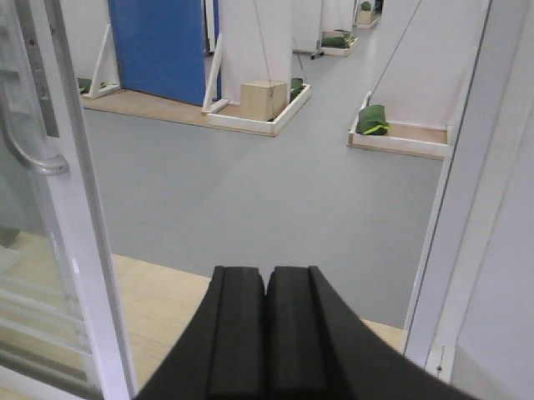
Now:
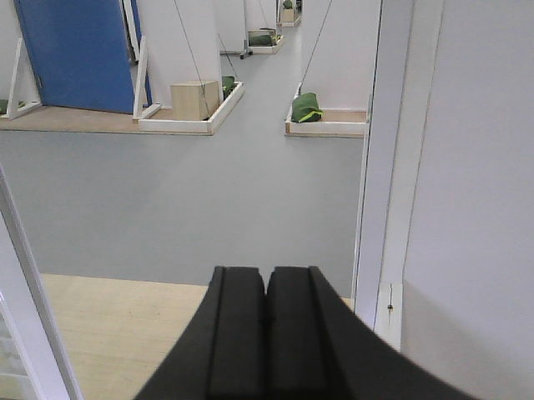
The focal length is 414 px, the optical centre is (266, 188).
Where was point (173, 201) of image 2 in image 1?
[231, 199]
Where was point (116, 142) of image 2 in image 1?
[184, 133]
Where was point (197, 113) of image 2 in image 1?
[263, 114]
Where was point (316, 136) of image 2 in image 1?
[380, 150]
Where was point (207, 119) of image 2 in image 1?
[272, 120]
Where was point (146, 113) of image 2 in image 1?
[215, 107]
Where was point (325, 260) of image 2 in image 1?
[374, 283]
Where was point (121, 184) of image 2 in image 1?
[185, 176]
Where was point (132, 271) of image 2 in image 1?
[187, 264]
